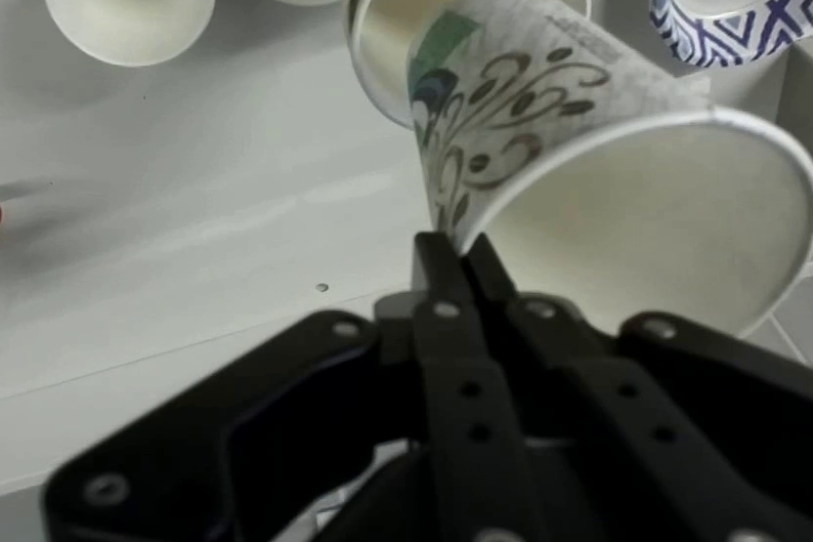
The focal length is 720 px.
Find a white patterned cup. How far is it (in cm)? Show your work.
Location: (640, 194)
Opposite edges: (409, 68), (789, 289)
Apparent size = √((789 - 409)² + (289 - 68)²) = 440 px
Real size ≈ 12.1 cm
Depth = focal length · real size / apparent size = 720 · 12.1 / 440 = 19.8 cm
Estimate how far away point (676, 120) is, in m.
0.145
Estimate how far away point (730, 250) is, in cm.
18.2
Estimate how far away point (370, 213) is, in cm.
66.1
